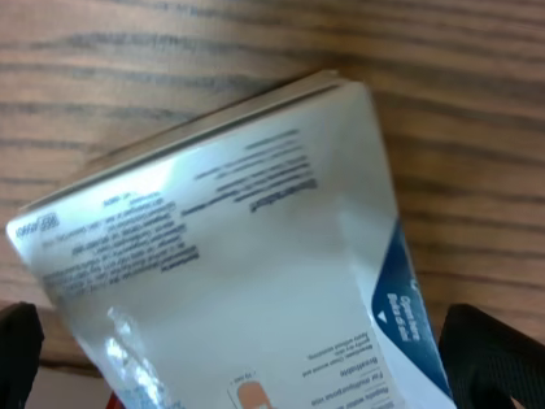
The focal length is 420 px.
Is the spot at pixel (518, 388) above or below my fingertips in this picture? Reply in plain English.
In the picture, the spot at pixel (518, 388) is below the fingertips.
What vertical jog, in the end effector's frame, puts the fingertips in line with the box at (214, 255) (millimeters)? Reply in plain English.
Moving 21 mm up aligns it.
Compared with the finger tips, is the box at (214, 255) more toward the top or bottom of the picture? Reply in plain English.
The box at (214, 255) is closer to the top edge than the finger tips.
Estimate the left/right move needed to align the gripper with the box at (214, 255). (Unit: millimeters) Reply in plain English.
Roughly 4 mm left for the box at (214, 255).
